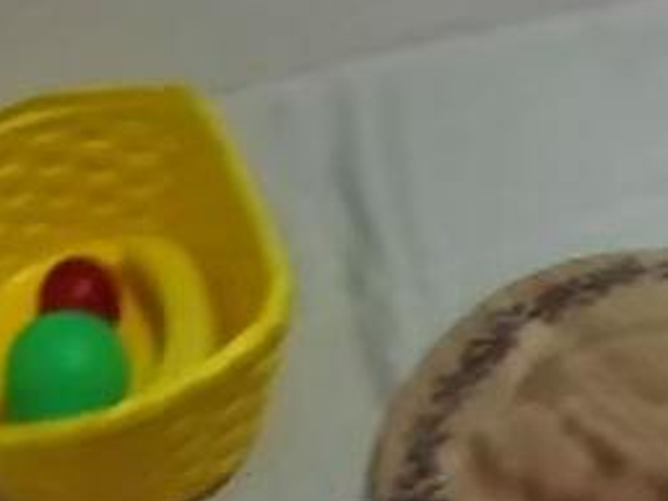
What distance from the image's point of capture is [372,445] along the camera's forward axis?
0.51 m

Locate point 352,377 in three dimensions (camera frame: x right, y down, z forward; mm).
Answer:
(10, 69, 545)

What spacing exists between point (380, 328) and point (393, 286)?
0.03m

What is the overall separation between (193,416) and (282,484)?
7.9 cm

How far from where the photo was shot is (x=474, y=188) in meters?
0.64

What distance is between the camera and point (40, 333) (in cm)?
50.3

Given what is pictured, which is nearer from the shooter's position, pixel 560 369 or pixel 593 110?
pixel 560 369

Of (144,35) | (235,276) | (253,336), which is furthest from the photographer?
(144,35)

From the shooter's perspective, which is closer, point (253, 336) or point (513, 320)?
point (253, 336)

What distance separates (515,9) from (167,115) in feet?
1.00

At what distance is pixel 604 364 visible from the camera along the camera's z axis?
52.8 centimetres

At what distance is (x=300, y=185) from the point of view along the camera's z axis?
0.66 meters

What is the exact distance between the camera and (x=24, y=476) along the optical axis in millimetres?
444

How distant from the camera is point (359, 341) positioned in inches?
22.14

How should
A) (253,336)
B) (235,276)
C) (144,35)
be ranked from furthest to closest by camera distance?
1. (144,35)
2. (235,276)
3. (253,336)

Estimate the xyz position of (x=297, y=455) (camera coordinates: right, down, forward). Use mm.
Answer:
(-19, 106, 516)

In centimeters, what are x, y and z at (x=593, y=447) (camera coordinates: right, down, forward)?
(13.2, 10.0, 49.5)

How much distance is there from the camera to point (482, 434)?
1.671ft

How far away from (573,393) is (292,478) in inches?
6.07

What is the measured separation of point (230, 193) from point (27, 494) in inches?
7.80

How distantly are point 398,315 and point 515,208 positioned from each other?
0.356 feet

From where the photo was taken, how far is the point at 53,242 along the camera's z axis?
22.91 inches
